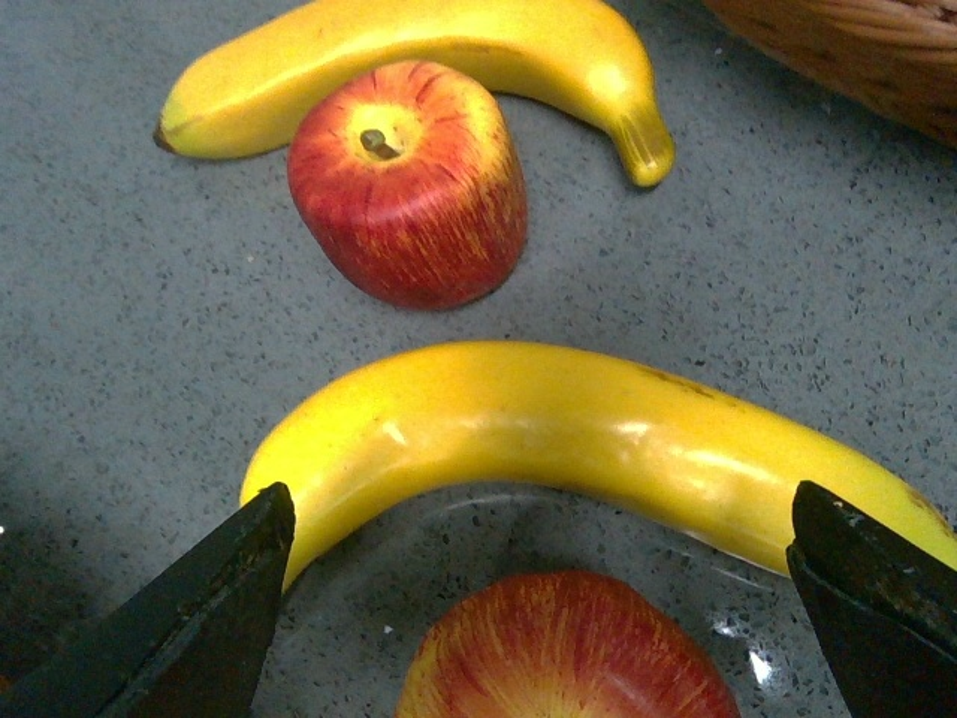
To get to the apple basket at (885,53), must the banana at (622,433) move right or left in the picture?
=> right
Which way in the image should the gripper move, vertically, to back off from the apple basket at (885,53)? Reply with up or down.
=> down
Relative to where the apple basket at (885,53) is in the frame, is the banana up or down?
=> down
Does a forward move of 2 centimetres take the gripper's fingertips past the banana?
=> no
